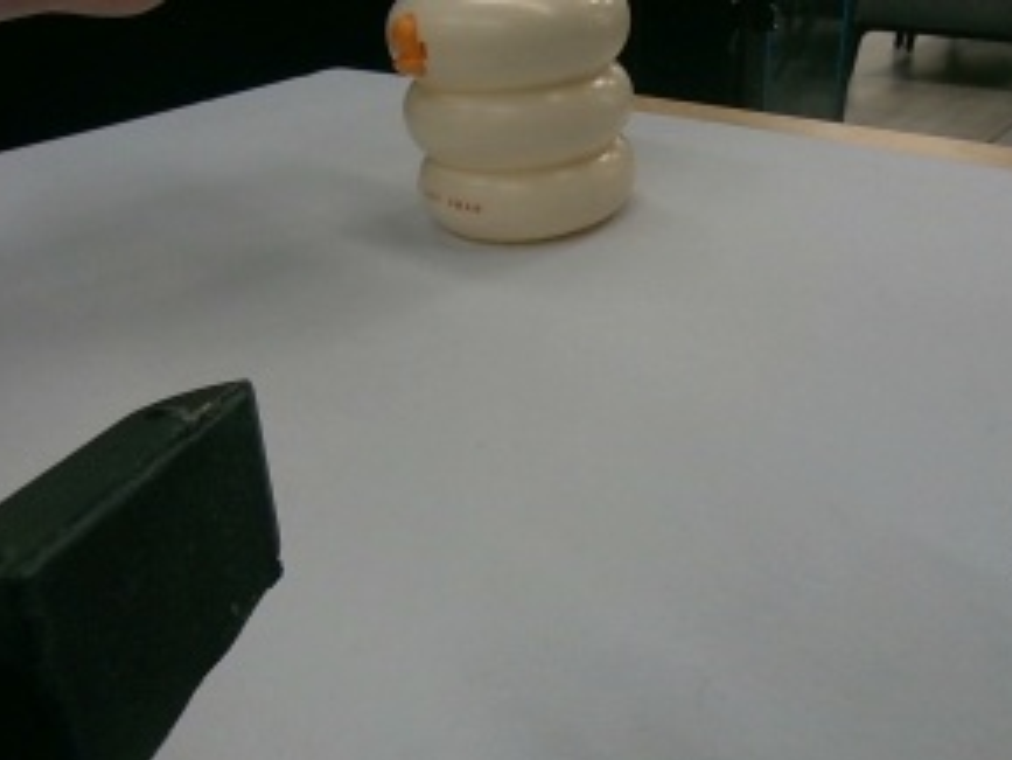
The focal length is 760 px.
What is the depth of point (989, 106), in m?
2.84
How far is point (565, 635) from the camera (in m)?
0.17
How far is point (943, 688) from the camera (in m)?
0.15
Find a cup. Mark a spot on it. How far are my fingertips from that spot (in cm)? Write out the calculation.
Where the fingertips would meet: at (654, 464), depth: about 11.2 cm
Cup: at (523, 117), depth: about 30.6 cm
Forward = object depth - fingertip depth = 30.6 - 11.2 = 19.4 cm
Right of the fingertips: about -3.7 cm
Down from the fingertips: about -12.8 cm
Distance = sqrt(forward^2 + right^2 + down^2) = sqrt(19.4^2 + (-3.7)^2 + (-12.8)^2) = 23.5 cm
